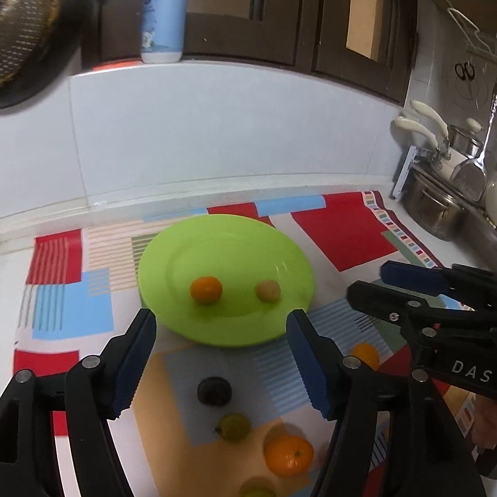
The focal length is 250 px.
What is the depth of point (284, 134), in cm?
37.9
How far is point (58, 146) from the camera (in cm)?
26.9
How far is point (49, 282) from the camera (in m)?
0.275
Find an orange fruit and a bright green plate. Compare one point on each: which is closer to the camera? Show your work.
Orange fruit: at (207, 288), depth ≈ 26.6 cm
Bright green plate: at (240, 251), depth ≈ 34.8 cm
Comparison: 26.6 < 34.8
Answer: orange fruit
